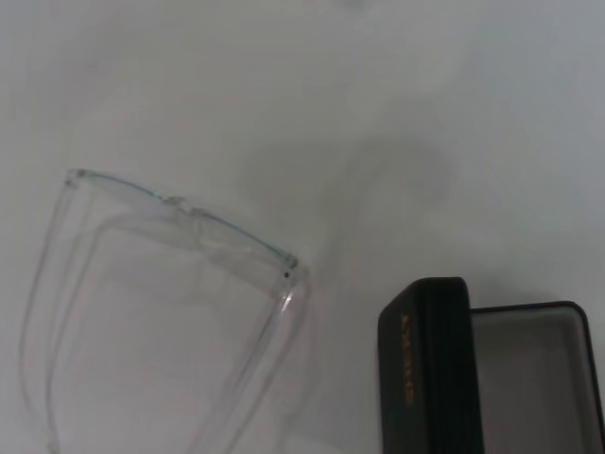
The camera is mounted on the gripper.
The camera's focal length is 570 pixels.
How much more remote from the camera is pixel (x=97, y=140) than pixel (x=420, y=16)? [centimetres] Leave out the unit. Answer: 5.9
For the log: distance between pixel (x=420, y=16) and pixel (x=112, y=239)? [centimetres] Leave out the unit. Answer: 21.7
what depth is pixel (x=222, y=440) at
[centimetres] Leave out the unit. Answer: 28.2
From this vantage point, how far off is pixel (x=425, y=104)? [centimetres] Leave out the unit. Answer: 29.9
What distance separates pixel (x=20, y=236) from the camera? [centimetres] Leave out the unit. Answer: 37.4
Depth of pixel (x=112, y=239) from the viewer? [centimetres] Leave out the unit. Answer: 34.6
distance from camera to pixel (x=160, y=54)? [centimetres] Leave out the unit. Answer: 38.2
